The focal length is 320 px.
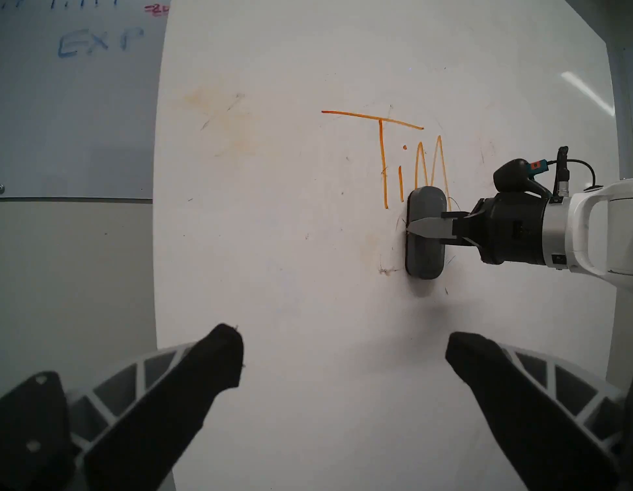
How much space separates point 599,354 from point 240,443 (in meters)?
1.01

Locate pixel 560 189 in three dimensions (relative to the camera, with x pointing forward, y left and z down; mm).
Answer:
(286, -247, -59)

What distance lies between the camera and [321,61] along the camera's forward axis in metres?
0.36

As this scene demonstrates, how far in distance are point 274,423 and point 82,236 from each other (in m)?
0.83

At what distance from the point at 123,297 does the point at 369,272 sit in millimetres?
833

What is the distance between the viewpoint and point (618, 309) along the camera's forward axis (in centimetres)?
150.9

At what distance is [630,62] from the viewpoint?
1.52m

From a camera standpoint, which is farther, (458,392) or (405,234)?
(458,392)

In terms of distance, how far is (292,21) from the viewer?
1.120ft

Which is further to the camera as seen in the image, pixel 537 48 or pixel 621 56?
pixel 621 56

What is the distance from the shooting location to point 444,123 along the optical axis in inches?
17.65

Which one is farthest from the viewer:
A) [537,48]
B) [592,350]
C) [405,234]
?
[592,350]

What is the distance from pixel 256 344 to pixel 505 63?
0.62 m

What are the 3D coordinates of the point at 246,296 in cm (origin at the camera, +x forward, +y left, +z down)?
(33.3, 7.3, 5.3)

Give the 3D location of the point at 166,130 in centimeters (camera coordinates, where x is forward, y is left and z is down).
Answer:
(29.3, 14.1, -10.7)

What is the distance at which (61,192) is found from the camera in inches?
32.01

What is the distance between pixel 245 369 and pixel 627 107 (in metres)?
2.59

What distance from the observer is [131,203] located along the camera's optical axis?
0.92m

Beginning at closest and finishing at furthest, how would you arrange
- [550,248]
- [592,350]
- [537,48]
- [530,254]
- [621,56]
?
[550,248] → [530,254] → [537,48] → [592,350] → [621,56]

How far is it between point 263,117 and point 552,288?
0.66m

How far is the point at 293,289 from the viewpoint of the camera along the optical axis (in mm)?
355

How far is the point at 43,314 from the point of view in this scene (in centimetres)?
82.4

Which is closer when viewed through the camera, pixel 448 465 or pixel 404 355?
pixel 404 355
